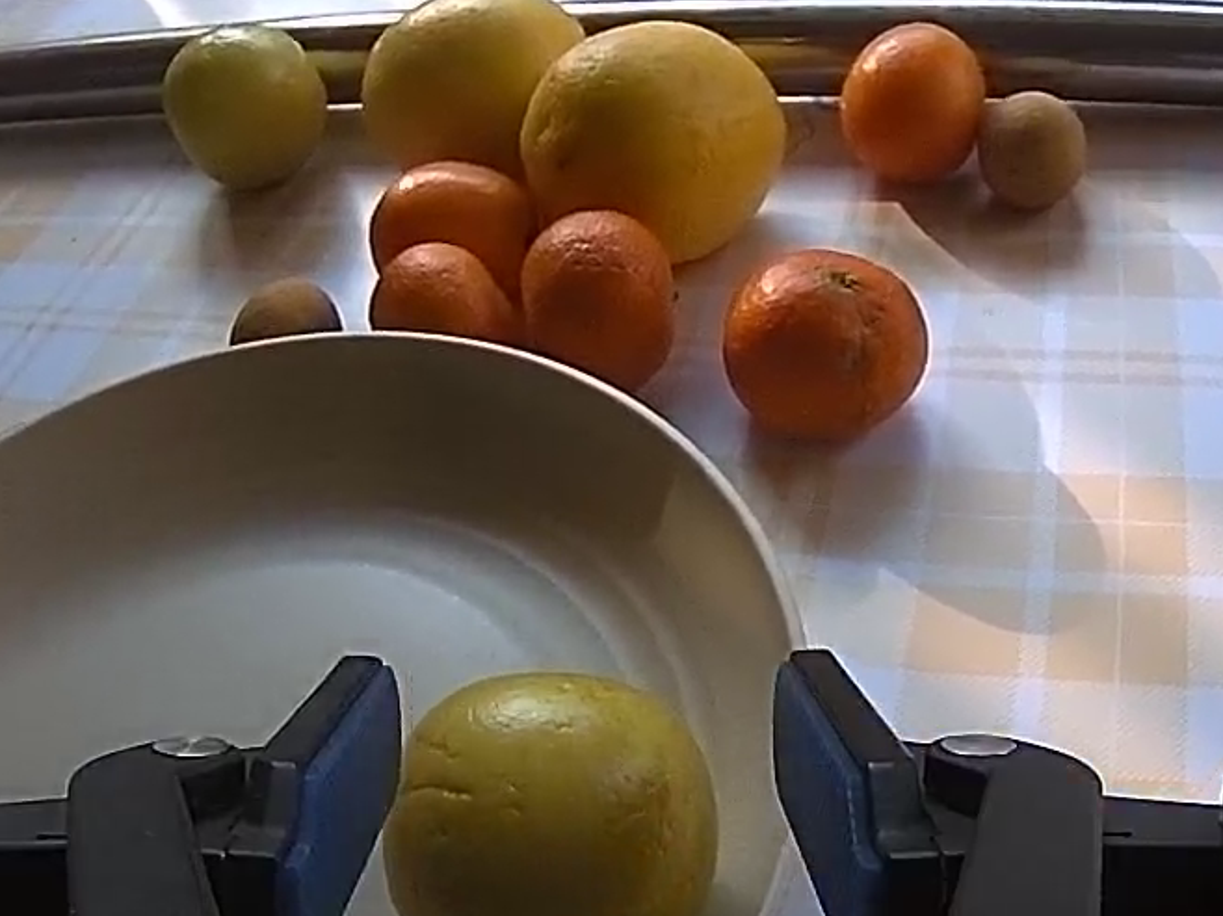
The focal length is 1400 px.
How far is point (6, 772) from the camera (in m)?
0.26
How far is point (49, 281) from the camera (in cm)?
39.4
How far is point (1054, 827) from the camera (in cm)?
8.4
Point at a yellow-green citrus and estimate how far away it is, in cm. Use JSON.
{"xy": [551, 837], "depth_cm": 17.8}
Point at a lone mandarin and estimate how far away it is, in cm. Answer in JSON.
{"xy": [913, 103], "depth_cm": 33.3}
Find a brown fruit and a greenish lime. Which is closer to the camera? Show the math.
Brown fruit: at (1028, 149), depth ≈ 32.2 cm
Greenish lime: at (244, 106), depth ≈ 38.6 cm
Compare the depths: 32.2 < 38.6
Answer: brown fruit
